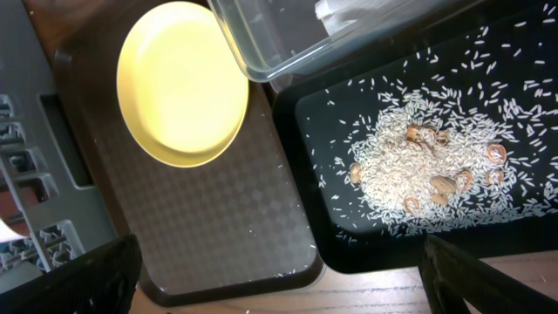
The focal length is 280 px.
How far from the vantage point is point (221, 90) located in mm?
323

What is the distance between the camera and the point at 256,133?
0.319 meters

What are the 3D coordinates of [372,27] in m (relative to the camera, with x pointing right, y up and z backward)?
(0.079, 0.105, -0.231)

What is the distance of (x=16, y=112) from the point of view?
1.229ft

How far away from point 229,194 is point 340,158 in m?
0.142

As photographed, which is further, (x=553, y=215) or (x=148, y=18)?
(x=148, y=18)

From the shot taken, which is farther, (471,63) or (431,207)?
(431,207)

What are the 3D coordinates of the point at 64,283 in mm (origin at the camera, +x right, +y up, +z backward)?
(-52, -31, -68)

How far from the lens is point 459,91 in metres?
0.242

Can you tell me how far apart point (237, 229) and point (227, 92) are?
0.546 ft

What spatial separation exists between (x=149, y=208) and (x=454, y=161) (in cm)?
37.6

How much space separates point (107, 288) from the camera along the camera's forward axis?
0.267 ft

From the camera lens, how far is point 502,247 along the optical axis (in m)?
0.243

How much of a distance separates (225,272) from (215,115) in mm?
204

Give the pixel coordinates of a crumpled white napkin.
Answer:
(336, 10)

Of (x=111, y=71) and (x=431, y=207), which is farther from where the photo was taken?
(x=111, y=71)

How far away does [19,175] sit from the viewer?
356mm

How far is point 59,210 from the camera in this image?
0.376 metres
